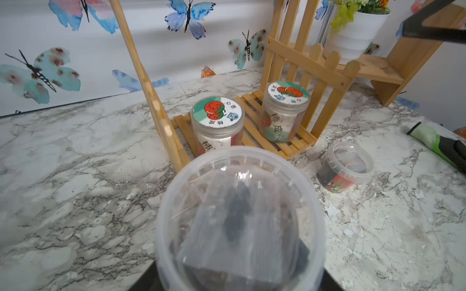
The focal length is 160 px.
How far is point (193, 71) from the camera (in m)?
0.525
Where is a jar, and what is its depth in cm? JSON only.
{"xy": [287, 98], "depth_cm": 28.4}
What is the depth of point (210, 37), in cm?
48.9
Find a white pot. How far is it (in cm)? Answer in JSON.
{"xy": [350, 41], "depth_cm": 42.0}
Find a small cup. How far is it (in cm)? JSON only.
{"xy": [347, 168], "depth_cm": 25.5}
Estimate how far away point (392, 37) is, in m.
0.530
